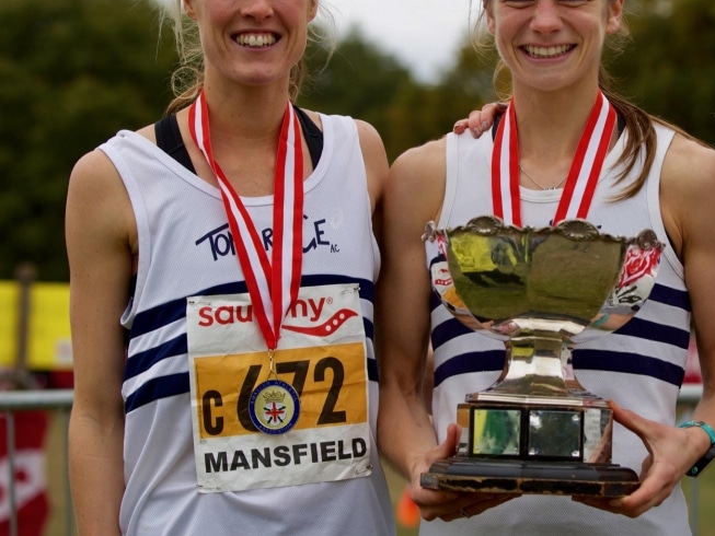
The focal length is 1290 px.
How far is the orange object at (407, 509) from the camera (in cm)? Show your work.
Opposite edges: (404, 490), (412, 528)
Real size ≈ 27.0 cm
Apparent size = √((412 - 404)² + (528 - 490)²) = 39 px
Depth = focal length · real size / apparent size = 1290 · 27.0 / 39 = 893.1 cm
